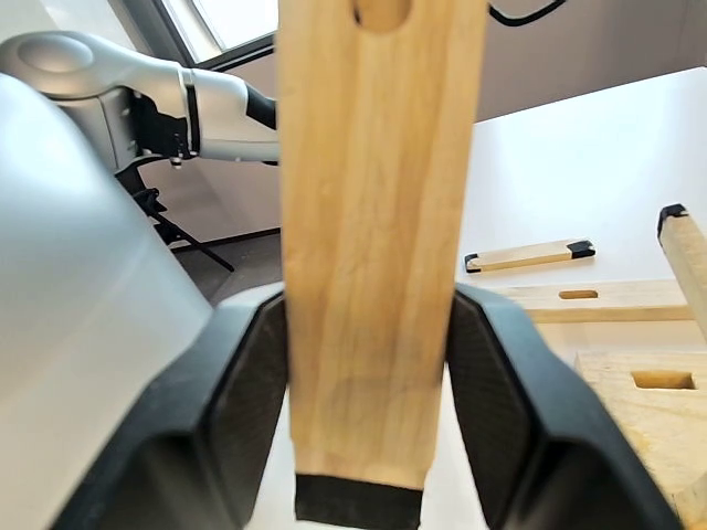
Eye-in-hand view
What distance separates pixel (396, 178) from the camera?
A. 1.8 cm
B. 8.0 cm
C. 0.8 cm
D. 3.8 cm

B.

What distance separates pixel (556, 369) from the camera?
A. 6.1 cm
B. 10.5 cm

A.

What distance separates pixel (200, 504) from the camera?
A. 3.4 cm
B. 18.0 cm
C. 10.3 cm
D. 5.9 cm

D.

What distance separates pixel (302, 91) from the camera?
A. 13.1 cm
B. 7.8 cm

B.

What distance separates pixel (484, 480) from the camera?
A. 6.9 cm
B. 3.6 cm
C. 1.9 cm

A.

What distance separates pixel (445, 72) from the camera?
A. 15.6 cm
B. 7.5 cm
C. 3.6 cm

B.

